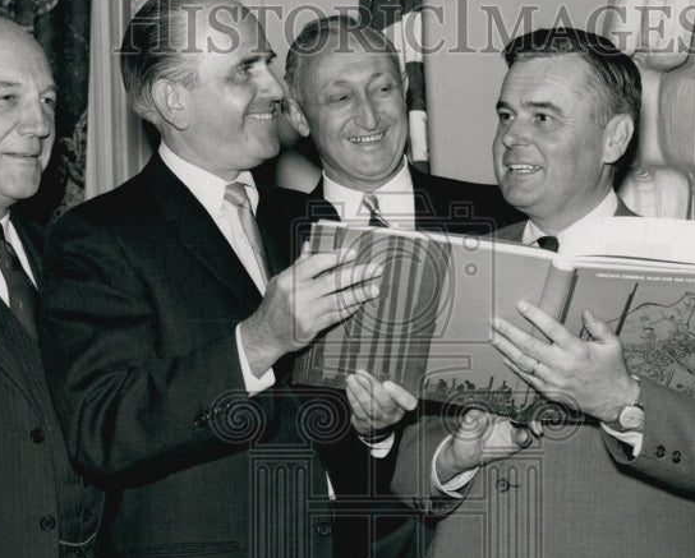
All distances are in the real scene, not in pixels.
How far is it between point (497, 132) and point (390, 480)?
33.3 inches

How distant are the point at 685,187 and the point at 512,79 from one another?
2.03ft

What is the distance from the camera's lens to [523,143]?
9.02ft

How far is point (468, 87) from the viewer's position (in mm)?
3112

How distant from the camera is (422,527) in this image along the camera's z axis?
9.49 ft

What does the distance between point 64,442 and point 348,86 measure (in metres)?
1.05

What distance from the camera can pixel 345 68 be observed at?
2.97m

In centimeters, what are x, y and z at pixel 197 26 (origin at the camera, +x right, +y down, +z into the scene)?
(-35, -59, 291)

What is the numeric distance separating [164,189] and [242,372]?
48cm

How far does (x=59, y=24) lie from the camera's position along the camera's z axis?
10.6ft

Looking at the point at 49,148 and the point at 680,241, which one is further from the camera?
the point at 49,148

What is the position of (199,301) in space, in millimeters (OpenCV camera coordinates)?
(-319, 50, 2715)

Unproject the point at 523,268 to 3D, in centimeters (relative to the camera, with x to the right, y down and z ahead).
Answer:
(33, -2, 233)

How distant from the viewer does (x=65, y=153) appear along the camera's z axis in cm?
321

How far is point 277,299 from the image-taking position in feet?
8.17

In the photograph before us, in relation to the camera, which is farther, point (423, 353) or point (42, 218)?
point (42, 218)

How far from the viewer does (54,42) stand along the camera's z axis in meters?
3.22

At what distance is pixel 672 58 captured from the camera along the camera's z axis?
3.15 meters

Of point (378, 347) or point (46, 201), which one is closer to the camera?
point (378, 347)

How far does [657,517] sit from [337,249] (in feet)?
2.89

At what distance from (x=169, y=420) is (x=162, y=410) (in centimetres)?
3
